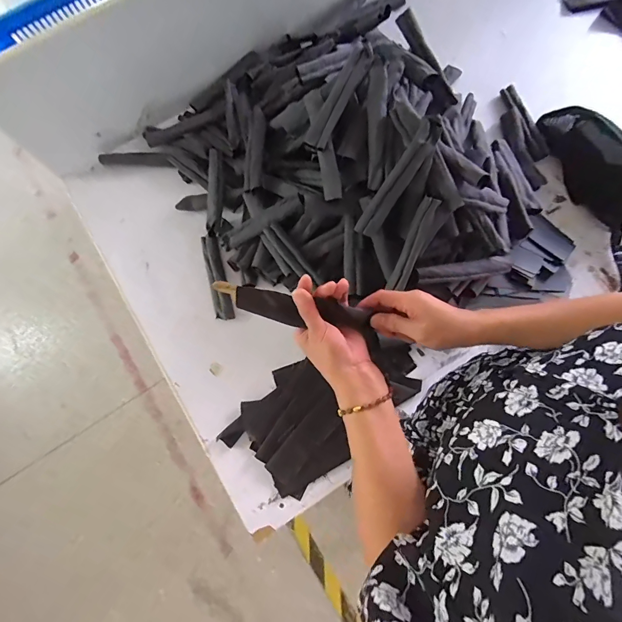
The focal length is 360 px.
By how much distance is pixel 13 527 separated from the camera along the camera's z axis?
126.9 cm

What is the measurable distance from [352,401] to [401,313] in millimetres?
121

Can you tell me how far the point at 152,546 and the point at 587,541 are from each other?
1537mm

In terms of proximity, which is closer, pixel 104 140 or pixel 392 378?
pixel 392 378

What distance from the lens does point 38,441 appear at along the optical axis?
1453 mm

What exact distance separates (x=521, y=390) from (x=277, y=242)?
0.477 meters

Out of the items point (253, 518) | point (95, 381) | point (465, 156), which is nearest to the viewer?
point (465, 156)

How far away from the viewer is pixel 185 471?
1395 millimetres

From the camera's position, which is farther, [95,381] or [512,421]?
[95,381]

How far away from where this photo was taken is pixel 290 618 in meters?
1.333

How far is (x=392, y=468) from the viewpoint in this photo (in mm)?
397

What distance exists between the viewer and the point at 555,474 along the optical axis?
226mm

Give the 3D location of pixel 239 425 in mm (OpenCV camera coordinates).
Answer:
(-133, 212, 659)

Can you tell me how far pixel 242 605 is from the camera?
50.93 inches

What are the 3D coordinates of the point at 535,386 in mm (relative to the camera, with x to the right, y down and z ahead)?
(179, 60, 283)

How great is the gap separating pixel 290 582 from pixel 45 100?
1676 mm

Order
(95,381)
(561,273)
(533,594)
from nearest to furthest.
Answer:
(533,594) < (561,273) < (95,381)

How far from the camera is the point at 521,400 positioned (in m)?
0.284

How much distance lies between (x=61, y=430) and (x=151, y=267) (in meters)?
1.180

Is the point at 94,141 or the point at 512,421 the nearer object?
the point at 512,421

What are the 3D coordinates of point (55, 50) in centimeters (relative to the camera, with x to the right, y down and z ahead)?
(-48.4, -49.3, 67.2)

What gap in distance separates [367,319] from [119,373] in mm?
1544

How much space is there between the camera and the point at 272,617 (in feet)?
4.299
